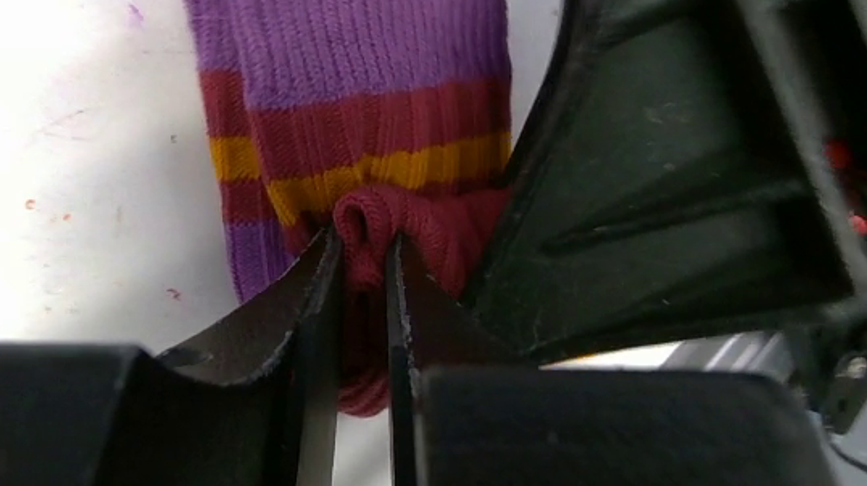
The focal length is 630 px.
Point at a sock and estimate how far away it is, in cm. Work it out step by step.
Pixel: (369, 20)
Edges: (244, 85), (504, 38)
Apparent span = √((504 − 244)² + (85 − 38)²) = 264 px
Actual span ≈ 6.3 cm
Distance = focal length × actual span ÷ apparent span = 630 × 6.3 ÷ 264 = 15.0 cm
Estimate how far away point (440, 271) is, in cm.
14.4
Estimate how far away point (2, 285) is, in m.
0.130
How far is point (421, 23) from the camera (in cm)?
14.2
